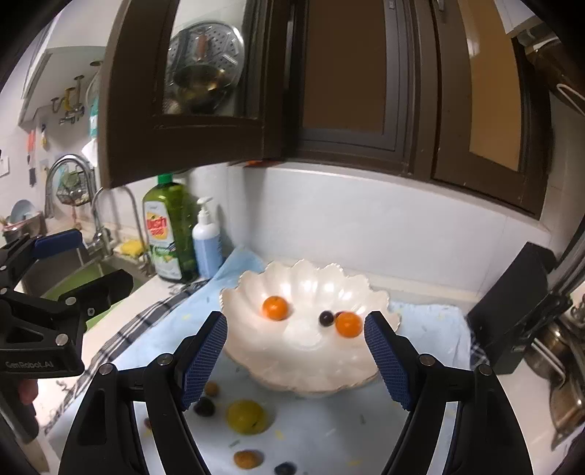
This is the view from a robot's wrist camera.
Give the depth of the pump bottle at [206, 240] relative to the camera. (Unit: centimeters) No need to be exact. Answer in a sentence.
The pump bottle at [206, 240] is at a depth of 44 centimeters.

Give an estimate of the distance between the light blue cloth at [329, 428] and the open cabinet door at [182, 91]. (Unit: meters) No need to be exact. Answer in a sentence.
The distance from the light blue cloth at [329, 428] to the open cabinet door at [182, 91] is 0.57 meters.

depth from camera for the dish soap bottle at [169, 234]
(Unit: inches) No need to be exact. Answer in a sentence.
Seen from the camera, the dish soap bottle at [169, 234] lies at a depth of 16 inches.

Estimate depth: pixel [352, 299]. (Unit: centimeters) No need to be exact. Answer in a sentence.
The depth of pixel [352, 299] is 41 centimeters.

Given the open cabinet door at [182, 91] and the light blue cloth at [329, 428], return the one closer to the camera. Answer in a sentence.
When the open cabinet door at [182, 91] and the light blue cloth at [329, 428] are compared by distance to the camera, the closer is the light blue cloth.

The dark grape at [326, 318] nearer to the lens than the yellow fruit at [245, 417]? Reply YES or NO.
NO

